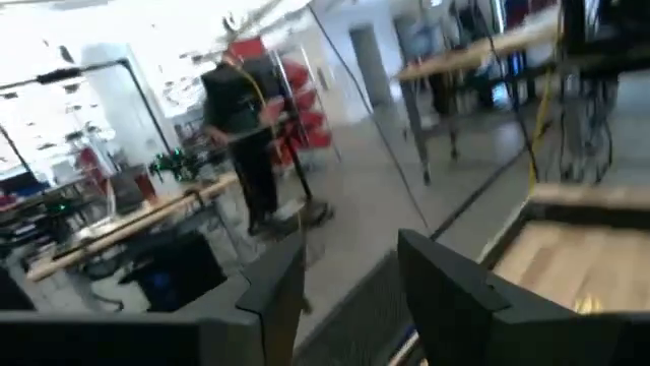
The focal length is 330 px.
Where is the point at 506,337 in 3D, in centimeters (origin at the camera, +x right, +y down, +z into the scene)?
(2.9, 2.4, 5.3)

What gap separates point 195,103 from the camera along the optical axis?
151.60 inches

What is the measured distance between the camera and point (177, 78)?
12.180 feet

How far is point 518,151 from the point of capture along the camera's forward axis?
2790 mm

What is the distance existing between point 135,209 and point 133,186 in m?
0.171

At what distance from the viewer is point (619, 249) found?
54.8 cm

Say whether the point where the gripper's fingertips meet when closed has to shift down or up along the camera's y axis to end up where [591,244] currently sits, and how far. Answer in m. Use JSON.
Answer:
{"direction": "down", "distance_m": 0.085}

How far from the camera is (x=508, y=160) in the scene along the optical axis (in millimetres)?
2719

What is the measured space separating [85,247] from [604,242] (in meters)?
2.128

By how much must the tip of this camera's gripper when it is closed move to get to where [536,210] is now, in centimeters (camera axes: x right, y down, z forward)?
(45.2, 3.5, 61.2)

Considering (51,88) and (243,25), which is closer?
(51,88)

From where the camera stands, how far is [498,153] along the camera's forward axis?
291.1 centimetres

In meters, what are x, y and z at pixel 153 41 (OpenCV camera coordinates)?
(-1.913, -1.596, 3.585)

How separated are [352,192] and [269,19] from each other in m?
2.545

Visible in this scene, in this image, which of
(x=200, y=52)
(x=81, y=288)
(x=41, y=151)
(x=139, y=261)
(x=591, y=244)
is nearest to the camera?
(x=591, y=244)

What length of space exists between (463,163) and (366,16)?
3.055 m

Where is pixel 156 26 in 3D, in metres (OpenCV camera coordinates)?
(-1.883, -1.756, 3.590)

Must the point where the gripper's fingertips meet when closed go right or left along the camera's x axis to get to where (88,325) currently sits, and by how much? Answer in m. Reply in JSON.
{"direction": "left", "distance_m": 0.035}

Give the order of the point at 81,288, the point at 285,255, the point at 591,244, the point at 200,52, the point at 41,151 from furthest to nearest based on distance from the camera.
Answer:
the point at 200,52 → the point at 41,151 → the point at 81,288 → the point at 591,244 → the point at 285,255

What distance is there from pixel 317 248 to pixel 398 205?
29.54 inches

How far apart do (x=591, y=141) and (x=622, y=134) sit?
1.020ft

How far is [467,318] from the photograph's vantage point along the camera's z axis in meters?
0.064

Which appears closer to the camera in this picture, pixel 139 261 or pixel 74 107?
pixel 139 261

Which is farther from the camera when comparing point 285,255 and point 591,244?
point 591,244

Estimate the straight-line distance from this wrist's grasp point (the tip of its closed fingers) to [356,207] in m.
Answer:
2.850

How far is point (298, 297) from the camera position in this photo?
79 mm

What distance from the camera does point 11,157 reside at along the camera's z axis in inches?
119.65
